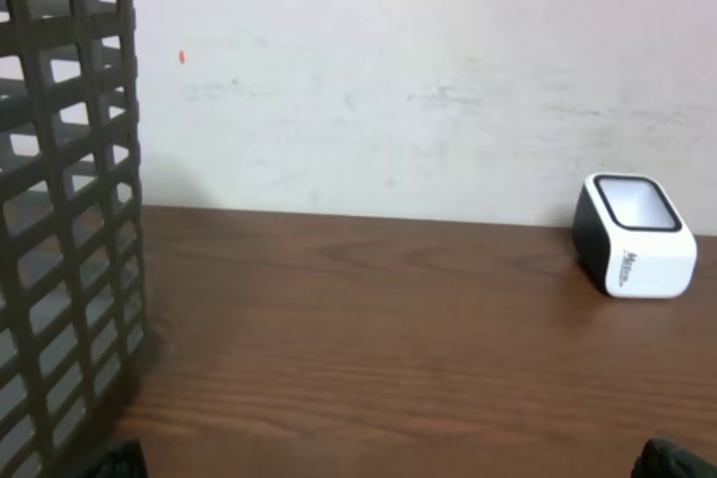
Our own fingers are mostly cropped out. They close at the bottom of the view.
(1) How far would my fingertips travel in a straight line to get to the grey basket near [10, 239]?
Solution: The gap is 0.164 m.
